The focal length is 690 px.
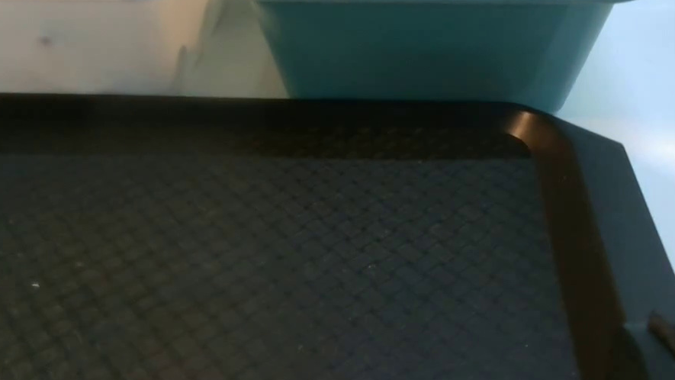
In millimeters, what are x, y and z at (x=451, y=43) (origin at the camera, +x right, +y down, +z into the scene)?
(60, -78, 362)

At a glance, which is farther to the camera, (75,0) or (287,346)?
(75,0)

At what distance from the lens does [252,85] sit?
1.433 feet

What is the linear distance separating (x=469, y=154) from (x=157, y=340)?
0.18 meters

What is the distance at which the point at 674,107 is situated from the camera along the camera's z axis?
0.41 meters

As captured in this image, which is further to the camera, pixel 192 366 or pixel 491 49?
pixel 491 49

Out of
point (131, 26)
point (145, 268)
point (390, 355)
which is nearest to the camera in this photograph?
point (390, 355)

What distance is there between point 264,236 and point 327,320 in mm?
62

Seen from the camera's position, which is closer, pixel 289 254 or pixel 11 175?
pixel 289 254

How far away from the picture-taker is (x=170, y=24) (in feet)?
1.28

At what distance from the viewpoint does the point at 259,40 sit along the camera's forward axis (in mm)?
482

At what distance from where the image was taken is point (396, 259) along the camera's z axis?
12.32 inches

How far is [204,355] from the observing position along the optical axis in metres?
0.28

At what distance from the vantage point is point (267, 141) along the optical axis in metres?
0.39

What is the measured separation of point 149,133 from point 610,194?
25.2 cm

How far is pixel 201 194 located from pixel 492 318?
162 millimetres

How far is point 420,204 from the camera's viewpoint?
0.34 metres

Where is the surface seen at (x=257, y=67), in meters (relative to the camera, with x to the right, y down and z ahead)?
(-0.051, -0.079, 0.454)

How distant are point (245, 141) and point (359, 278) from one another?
0.12m

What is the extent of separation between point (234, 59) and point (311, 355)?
0.25m

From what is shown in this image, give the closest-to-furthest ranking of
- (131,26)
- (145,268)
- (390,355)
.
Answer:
(390,355), (145,268), (131,26)

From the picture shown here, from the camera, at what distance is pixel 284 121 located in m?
0.40

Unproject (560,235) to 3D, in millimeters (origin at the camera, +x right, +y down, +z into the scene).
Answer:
(104, 21, 316)
